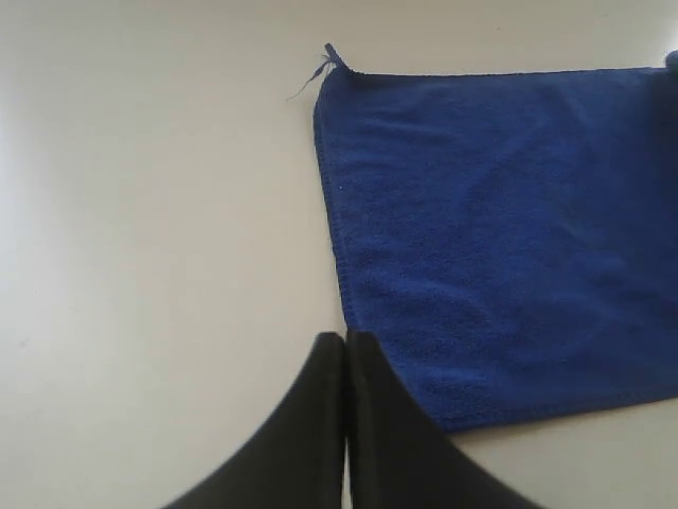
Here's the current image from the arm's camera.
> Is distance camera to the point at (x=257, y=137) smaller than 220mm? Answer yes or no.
no
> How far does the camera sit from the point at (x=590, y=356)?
approximately 268mm
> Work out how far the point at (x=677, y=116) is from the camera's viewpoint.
approximately 427mm
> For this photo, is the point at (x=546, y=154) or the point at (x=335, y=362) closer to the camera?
the point at (x=335, y=362)
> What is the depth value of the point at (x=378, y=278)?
approximately 293mm
